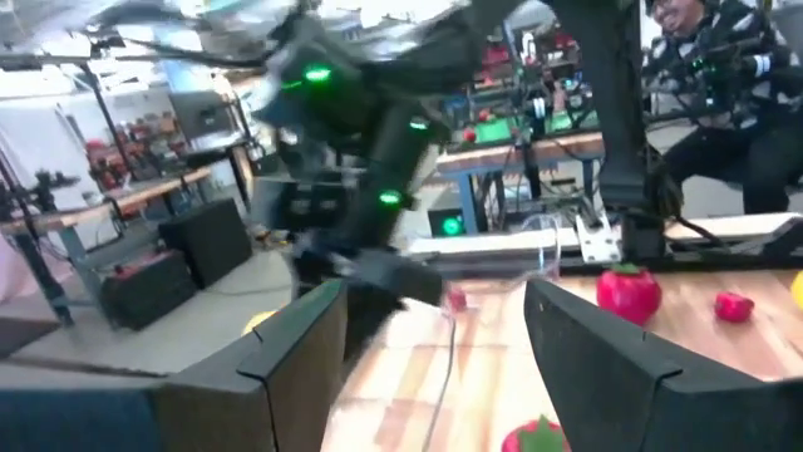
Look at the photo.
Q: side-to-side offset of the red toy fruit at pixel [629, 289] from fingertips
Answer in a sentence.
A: That's 239 millimeters right.
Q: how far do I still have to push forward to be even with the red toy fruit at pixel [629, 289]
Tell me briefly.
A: 304 millimeters more.
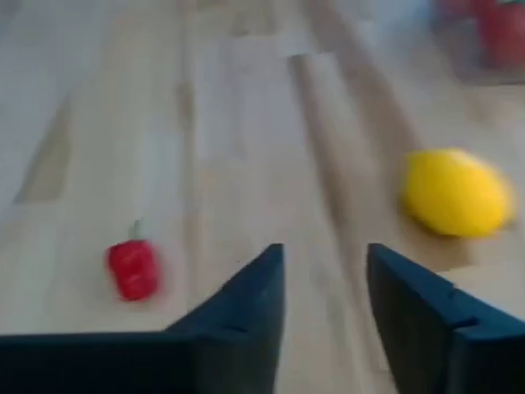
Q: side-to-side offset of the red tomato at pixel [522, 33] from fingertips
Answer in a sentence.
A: That's 177 millimeters right.
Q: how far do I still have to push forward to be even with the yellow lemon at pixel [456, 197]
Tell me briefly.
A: 104 millimeters more.
